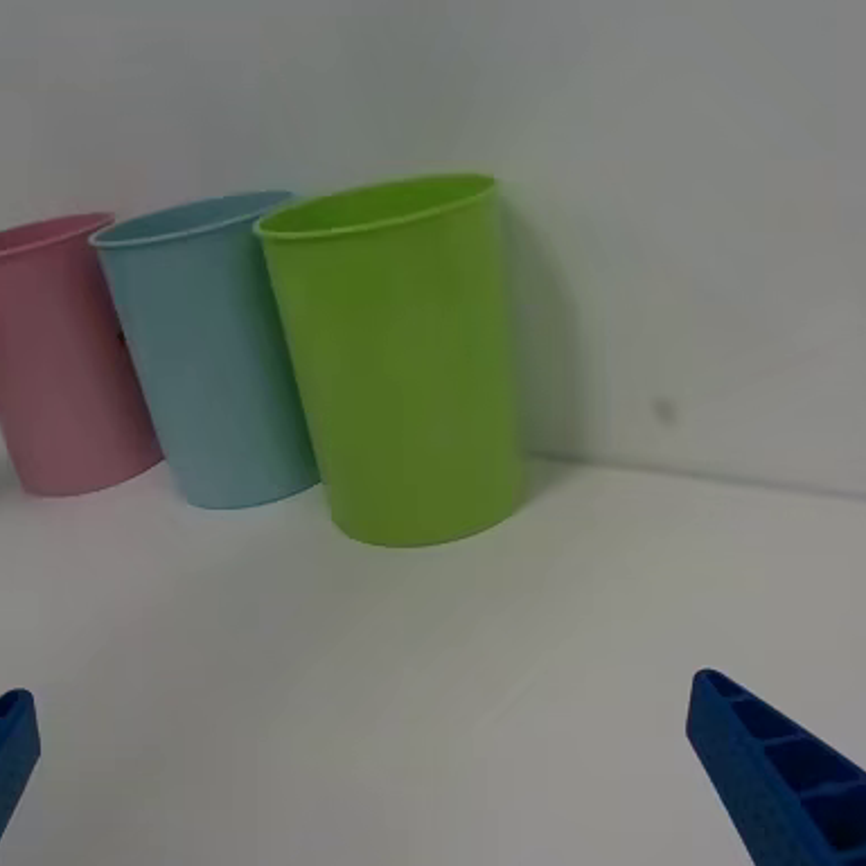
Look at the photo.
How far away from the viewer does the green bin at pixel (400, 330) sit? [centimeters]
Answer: 51.9 cm
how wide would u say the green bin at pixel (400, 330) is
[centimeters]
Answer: 13.6 cm
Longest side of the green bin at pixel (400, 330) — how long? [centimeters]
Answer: 24.8 cm
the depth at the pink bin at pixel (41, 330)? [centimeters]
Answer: 69.9 cm
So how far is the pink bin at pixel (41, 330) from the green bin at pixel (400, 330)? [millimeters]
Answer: 329 mm
